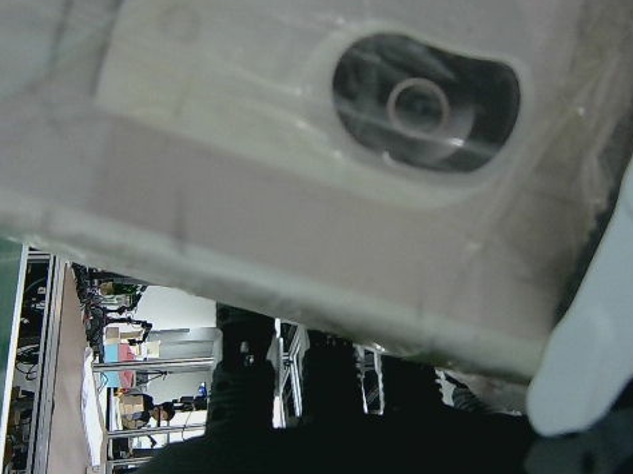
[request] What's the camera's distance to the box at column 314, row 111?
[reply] 4.7 in.
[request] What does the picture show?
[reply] A pale, plastic-wrapped item with a dark rounded patch is held close to the camera, with a cluttered workspace with metal frames behind it.
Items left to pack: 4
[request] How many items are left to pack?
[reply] There are 4 items left to pack.
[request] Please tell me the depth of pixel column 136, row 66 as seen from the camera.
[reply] 4.5 in.
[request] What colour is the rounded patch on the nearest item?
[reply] Dark grey or black
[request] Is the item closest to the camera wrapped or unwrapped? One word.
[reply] Wrapped
